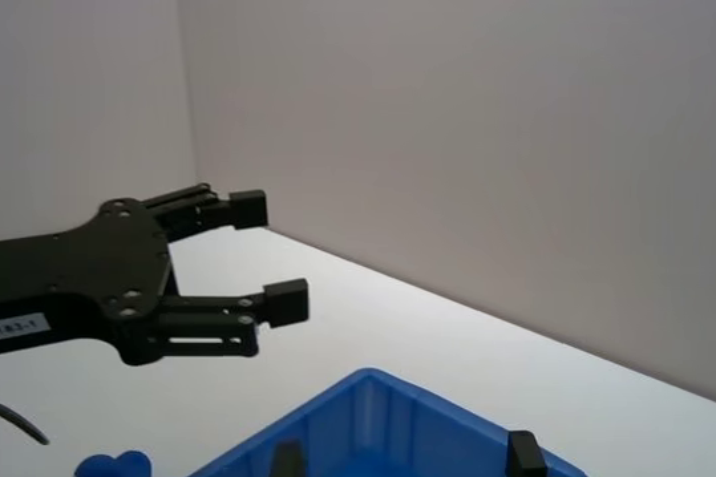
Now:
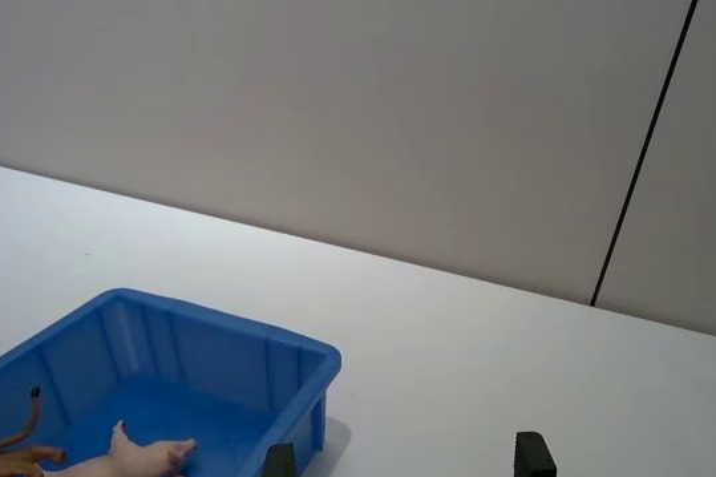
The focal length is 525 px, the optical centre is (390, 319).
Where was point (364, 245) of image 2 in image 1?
[587, 344]
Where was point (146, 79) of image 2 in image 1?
[399, 167]
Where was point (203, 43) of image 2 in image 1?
[459, 140]
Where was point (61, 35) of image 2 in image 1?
[335, 128]
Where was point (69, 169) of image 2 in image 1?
[314, 237]
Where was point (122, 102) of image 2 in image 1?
[373, 186]
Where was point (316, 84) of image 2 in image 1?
[565, 184]
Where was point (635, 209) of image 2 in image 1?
out of view
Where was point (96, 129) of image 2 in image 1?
[345, 206]
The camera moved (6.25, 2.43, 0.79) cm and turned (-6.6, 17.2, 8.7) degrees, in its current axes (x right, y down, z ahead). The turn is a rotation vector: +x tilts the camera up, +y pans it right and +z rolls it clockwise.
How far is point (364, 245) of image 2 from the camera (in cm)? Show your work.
Match in image 1: (587, 344)
Lens distortion: small
Corrected for the turn = (587, 344) rotated by (6.6, -17.2, -8.7) degrees = (419, 267)
Disparity in x = 419 - 364 = 55 px
Pixels from centre = 419 - 390 = 29 px
Depth = (focal length * move right - pixels from centre * move ahead) / disparity = (525 * 6.25 - 29 * 0.79) / 55 = (3281.25 - 22.91) / 55 = 3258.34 / 55 = 59.2 cm
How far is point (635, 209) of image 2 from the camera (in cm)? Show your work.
Match in image 1: out of view, so can't triangulate
Depth ~ 47.6 cm
